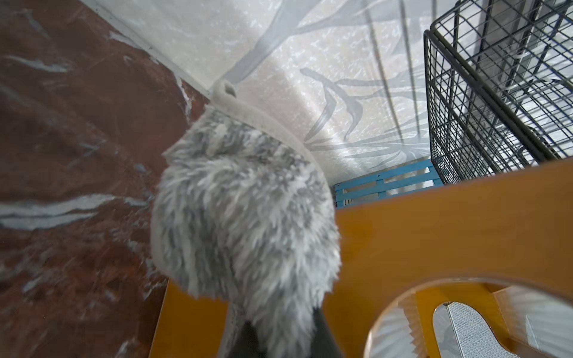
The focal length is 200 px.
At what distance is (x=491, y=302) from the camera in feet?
1.23

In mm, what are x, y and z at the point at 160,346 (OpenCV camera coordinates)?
(-101, 128, 162)

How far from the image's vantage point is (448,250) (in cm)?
8.3

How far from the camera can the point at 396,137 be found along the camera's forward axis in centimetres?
47.5

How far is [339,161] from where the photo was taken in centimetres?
55.0

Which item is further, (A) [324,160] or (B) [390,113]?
(A) [324,160]

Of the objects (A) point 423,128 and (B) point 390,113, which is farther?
(A) point 423,128

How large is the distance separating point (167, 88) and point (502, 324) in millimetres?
643

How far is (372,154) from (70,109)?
54.4cm

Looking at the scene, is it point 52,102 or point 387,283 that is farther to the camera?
point 52,102

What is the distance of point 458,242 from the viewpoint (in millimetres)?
83

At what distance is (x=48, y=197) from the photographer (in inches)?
5.67

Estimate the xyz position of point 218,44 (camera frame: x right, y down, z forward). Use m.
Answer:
(-0.090, -0.167, 0.269)

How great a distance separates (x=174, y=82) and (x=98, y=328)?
0.24m

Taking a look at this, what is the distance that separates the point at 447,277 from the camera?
3.17 inches

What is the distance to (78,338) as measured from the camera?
139 millimetres

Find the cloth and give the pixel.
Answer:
(245, 217)

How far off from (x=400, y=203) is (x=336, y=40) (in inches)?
10.05
